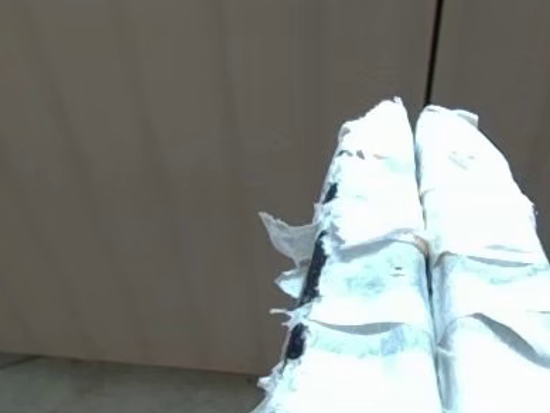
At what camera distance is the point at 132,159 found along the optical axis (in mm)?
532

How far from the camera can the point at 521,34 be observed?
1.349 ft

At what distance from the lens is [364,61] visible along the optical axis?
1.448ft

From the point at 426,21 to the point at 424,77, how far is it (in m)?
0.036

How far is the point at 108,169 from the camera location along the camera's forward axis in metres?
0.543

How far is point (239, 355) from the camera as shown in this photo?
73.5 cm

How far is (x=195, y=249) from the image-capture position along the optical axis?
23.97 inches

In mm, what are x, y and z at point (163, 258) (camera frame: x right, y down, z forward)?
(-73, 34, 621)

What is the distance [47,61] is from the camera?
0.473 meters

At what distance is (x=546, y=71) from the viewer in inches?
16.91

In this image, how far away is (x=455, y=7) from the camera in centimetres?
40.4

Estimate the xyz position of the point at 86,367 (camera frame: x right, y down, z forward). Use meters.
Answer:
(-0.165, 0.142, 0.832)

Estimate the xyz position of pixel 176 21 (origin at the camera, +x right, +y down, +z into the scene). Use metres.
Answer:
(-0.046, -0.087, 0.437)

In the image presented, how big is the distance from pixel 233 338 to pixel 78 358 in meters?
0.151
